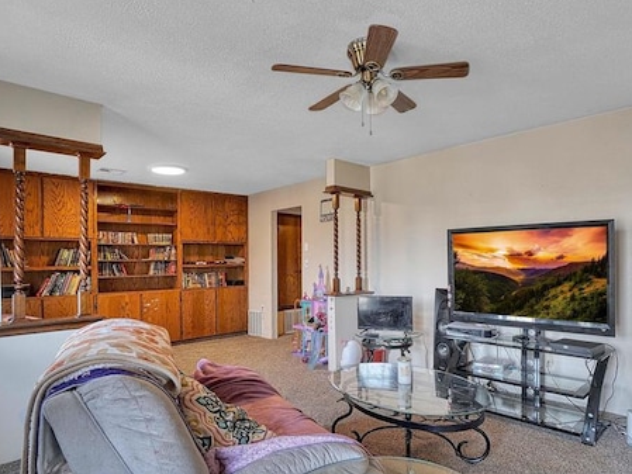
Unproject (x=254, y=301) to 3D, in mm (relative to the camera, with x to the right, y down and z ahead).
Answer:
(-951, 1052, 6629)

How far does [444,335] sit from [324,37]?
8.40 ft

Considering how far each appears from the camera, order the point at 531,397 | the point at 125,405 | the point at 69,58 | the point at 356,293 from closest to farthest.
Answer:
the point at 125,405 → the point at 69,58 → the point at 531,397 → the point at 356,293

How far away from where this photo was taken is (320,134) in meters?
3.61

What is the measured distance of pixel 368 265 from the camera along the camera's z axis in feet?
15.6

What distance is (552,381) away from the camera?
9.58 ft

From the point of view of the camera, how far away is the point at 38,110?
9.42ft

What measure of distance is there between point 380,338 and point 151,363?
2708 millimetres

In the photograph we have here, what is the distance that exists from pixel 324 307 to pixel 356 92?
333cm

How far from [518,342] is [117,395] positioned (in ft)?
8.94

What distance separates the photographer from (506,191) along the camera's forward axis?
3.45 m

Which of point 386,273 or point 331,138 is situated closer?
point 331,138

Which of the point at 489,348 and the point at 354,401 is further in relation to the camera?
the point at 489,348

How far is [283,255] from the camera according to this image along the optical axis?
7.09 metres

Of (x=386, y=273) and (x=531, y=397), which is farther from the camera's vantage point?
(x=386, y=273)

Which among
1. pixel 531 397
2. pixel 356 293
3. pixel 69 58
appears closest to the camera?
pixel 69 58

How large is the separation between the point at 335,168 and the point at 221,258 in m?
3.23

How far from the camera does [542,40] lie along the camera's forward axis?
198cm

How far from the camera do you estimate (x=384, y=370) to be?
2.70m

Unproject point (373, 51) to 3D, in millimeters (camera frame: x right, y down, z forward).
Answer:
(267, -823, 1826)

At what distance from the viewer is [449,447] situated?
7.83 ft

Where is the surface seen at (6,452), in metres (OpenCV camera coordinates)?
(-1.81, 1.29, 2.61)

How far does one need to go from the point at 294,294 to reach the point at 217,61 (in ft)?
17.0
